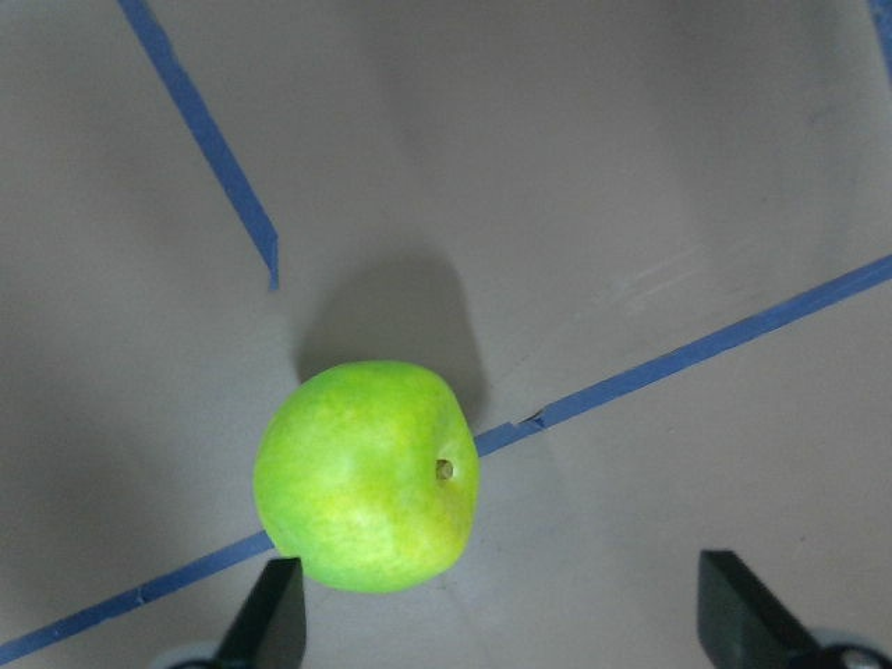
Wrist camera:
What move in the plane perpendicular to the gripper's axis makes the tool tip face the green apple head-on? No need to be exact.

4cm to the left, 1cm up

How far is it, along the gripper's heading, from the fingertips to the green apple? No need to be exact.

around 5cm

